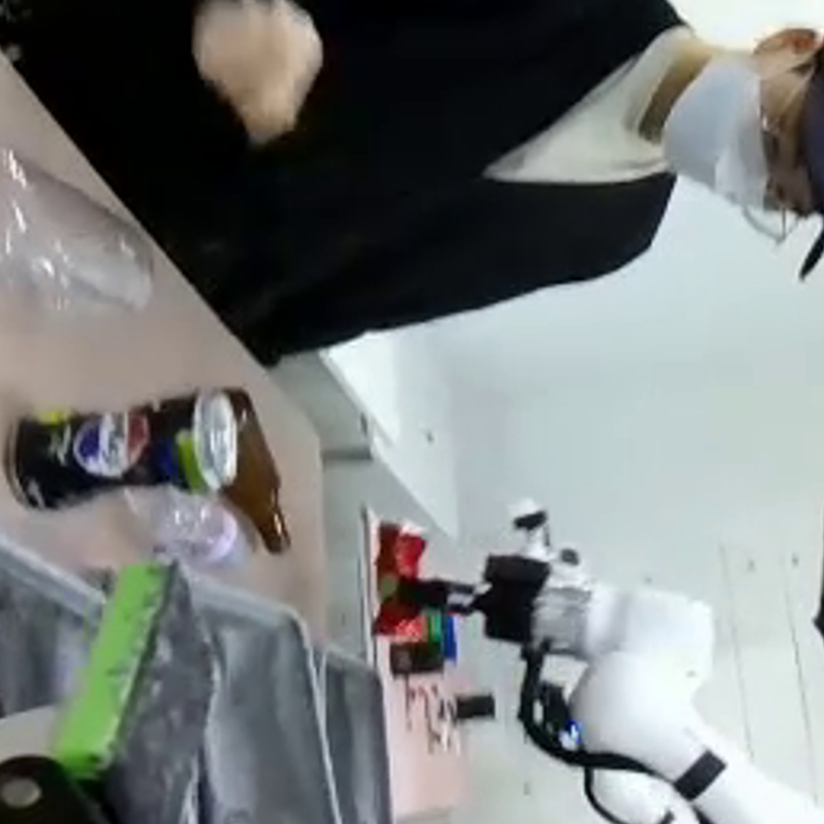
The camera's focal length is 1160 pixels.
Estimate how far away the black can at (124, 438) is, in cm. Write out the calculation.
Physical size ≈ 4.7 cm
Endpoints: (121, 408), (129, 488)
Size in pixels = √((129 − 121)² + (488 − 408)²) = 80 px
Depth = focal length × physical size ÷ size in pixels = 1160 × 4.7 ÷ 80 = 68.2 cm
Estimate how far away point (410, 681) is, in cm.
241.5
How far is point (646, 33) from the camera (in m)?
1.06
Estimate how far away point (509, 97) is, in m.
1.05
